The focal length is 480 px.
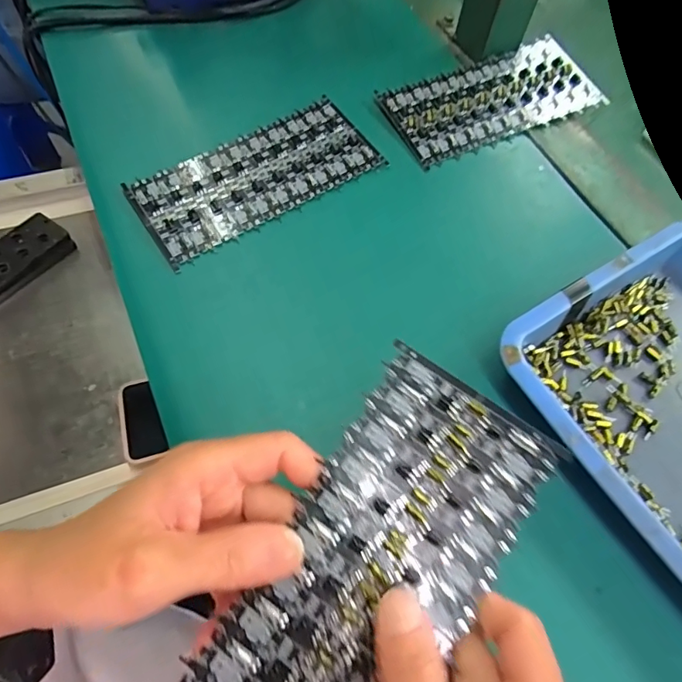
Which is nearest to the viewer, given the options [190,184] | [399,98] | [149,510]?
[149,510]

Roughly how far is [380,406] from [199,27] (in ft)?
1.317

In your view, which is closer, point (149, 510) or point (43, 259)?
point (149, 510)

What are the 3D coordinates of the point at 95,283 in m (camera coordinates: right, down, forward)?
(-0.270, -0.063, 0.525)

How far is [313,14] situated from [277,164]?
0.694 ft

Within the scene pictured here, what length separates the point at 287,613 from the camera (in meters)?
0.167

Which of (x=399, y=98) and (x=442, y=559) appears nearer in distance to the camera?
(x=442, y=559)

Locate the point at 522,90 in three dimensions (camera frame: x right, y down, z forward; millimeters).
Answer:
(141, -195, 371)

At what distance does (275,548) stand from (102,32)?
45.7 cm

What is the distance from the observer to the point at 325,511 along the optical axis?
0.584 feet

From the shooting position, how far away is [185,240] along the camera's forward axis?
303mm

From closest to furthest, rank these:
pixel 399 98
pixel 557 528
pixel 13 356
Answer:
1. pixel 557 528
2. pixel 399 98
3. pixel 13 356

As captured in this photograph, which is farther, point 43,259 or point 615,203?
point 43,259

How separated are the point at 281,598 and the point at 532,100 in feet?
1.250

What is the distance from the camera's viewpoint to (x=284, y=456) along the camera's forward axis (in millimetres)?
180

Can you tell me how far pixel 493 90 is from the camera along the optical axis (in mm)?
371

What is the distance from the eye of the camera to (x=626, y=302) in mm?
285

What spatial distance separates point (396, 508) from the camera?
179mm

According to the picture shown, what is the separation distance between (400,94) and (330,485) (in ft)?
1.014

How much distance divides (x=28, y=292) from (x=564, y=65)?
0.553 metres

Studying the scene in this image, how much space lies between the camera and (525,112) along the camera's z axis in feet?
1.195

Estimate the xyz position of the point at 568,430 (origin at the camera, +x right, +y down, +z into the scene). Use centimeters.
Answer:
(10.7, 4.2, 22.5)

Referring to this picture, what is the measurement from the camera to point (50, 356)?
1.561ft
